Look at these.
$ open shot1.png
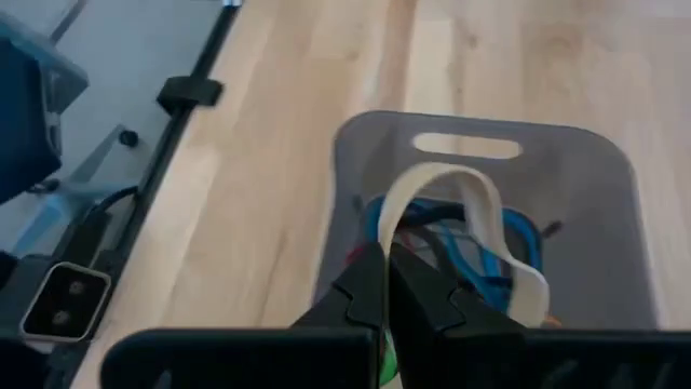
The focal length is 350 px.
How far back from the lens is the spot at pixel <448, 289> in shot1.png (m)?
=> Roughly 0.072 m.
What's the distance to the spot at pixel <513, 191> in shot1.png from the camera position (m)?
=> Roughly 0.217 m.
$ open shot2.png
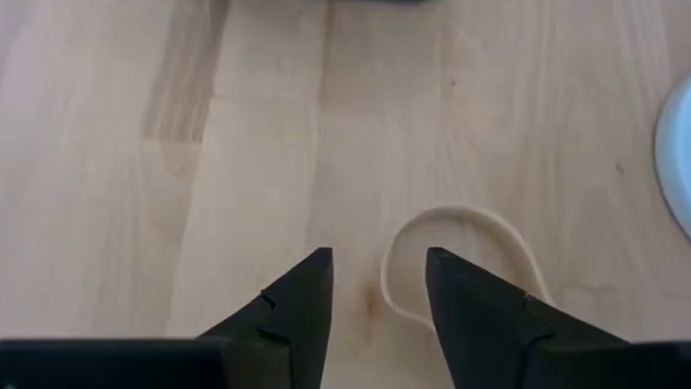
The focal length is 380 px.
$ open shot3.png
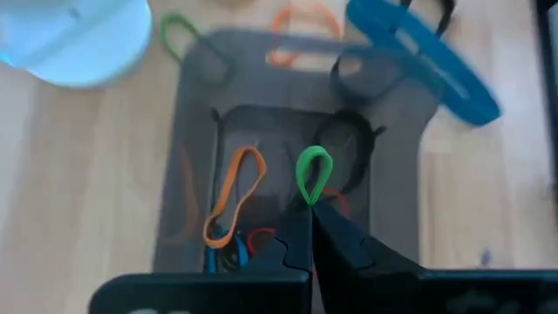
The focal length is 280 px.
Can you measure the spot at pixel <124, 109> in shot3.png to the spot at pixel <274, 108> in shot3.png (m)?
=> Roughly 0.117 m.
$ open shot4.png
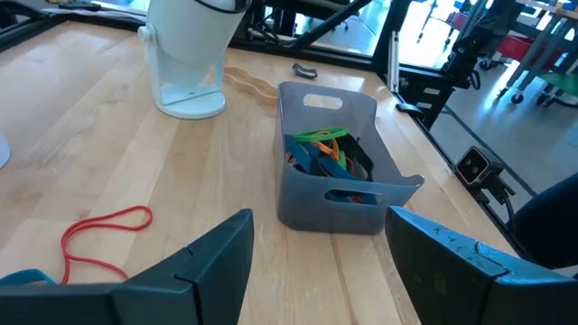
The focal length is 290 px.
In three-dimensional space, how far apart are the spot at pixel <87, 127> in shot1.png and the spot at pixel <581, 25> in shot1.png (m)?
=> Roughly 1.680 m.
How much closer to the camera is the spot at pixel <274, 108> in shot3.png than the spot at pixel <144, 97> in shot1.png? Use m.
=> 1.214 m.
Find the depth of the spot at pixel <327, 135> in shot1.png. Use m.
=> Roughly 0.277 m.
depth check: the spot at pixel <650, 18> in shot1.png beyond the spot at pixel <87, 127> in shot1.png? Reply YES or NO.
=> NO.
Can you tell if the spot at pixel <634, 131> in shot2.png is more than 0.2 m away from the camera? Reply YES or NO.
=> NO.
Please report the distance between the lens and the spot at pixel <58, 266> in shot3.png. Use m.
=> Roughly 0.194 m.
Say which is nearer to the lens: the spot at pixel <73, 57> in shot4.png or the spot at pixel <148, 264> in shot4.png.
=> The spot at pixel <148, 264> in shot4.png.
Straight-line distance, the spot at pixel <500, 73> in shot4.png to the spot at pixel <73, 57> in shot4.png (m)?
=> Roughly 5.041 m.
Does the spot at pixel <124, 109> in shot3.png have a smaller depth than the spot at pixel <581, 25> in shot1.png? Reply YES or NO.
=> YES.
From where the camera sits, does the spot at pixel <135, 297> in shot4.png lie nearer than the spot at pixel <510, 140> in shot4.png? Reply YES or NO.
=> YES.
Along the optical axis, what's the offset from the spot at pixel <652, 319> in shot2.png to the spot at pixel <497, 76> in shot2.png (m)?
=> Roughly 0.026 m.
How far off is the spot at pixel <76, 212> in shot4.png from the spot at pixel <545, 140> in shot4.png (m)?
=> Roughly 4.015 m.
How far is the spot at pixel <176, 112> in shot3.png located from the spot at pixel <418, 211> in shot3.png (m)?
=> Roughly 0.205 m.
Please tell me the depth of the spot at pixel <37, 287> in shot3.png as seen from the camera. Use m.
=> Roughly 0.190 m.
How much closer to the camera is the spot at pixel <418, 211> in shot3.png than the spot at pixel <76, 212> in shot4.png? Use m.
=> 0.053 m.
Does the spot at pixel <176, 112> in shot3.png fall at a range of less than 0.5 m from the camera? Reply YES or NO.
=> YES.
